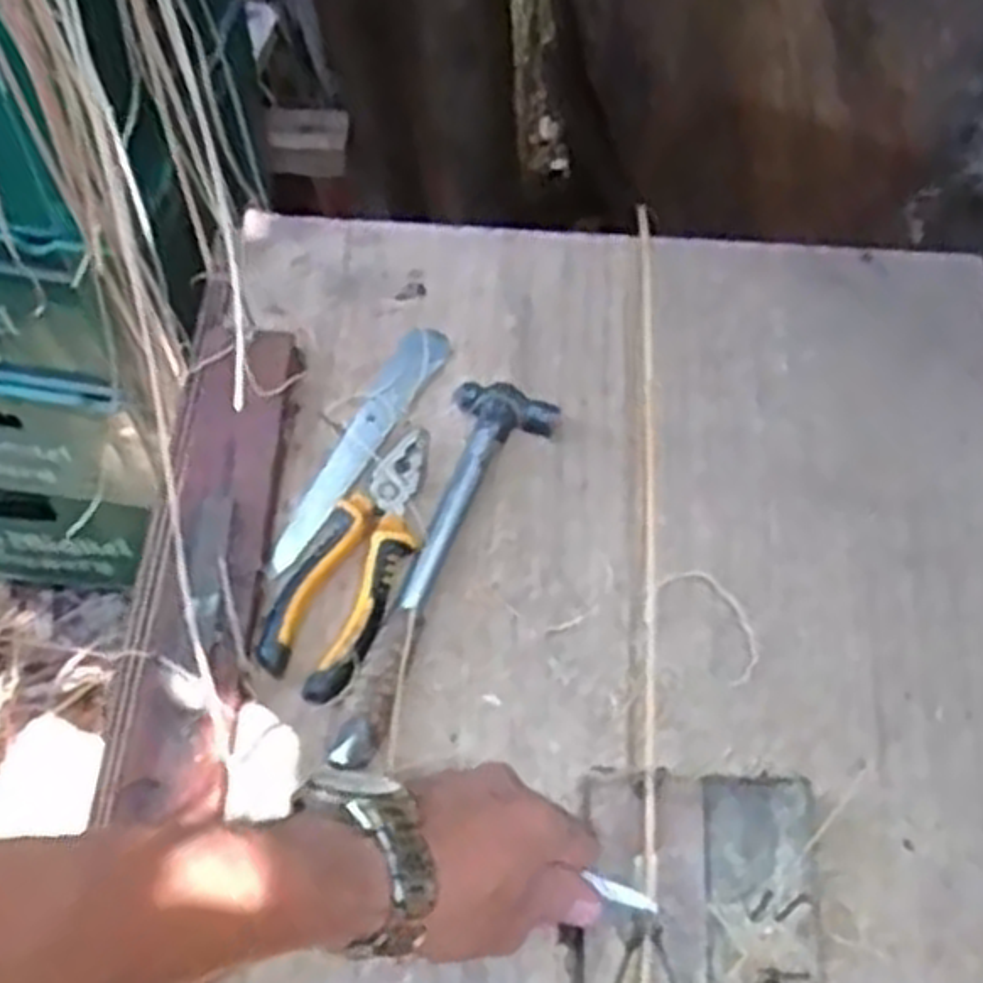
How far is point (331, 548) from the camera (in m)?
0.64
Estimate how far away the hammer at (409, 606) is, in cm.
64.3
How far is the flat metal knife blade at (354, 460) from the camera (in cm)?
68.9
